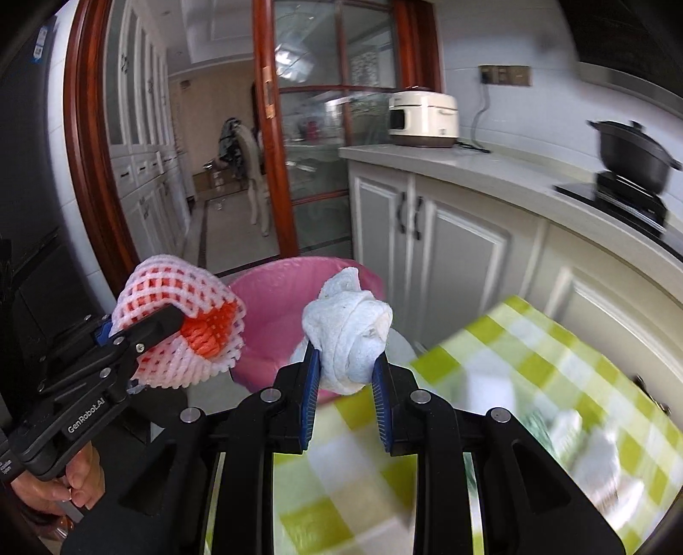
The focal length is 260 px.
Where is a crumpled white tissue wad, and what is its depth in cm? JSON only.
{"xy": [350, 337], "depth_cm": 11.3}
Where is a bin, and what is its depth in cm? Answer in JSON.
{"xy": [290, 290], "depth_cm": 47.4}
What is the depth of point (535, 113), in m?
0.63
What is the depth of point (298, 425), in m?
0.07
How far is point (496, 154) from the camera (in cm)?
78.4
